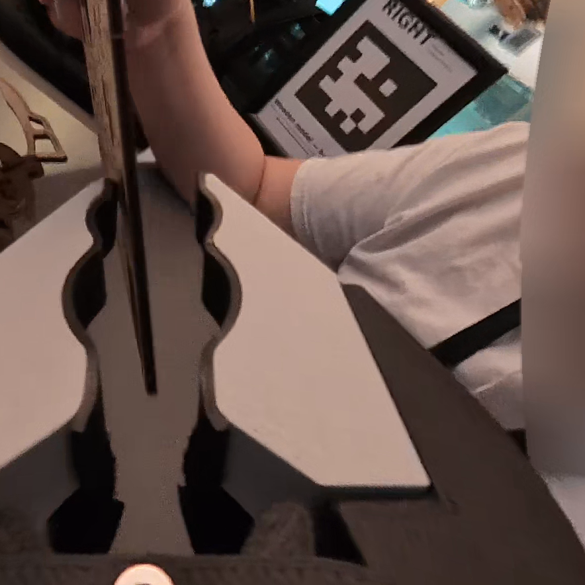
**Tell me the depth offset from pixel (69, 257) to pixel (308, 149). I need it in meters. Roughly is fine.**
0.76 meters.

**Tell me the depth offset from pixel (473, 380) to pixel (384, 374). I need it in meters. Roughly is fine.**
-0.29 meters.

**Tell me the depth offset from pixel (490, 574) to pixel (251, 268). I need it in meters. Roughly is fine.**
0.03 meters.

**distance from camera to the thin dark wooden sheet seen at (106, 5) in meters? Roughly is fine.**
0.09 meters.

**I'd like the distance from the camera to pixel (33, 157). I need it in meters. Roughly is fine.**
0.19 meters.

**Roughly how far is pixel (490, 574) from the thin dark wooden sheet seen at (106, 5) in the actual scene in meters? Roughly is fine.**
0.10 meters.

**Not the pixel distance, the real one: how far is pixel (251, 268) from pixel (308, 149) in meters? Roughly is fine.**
0.79 meters.

